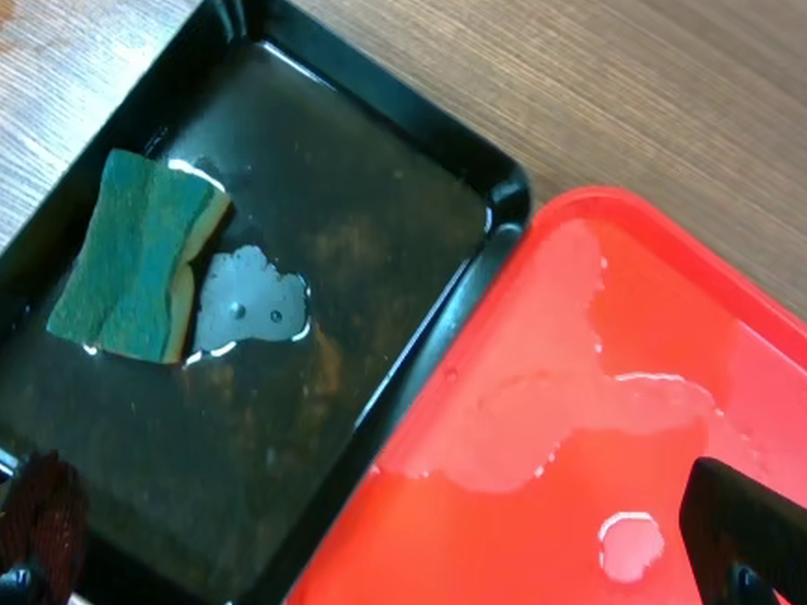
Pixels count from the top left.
the green-and-yellow sponge near (125, 307) width across: 0.050 meters
length estimate for the green-and-yellow sponge near (125, 307): 0.089 meters
the black tray near (219, 446) → the red tray near (631, 364) length: 0.225 meters
farther from camera (the red tray near (631, 364) vs the green-and-yellow sponge near (125, 307)): the red tray
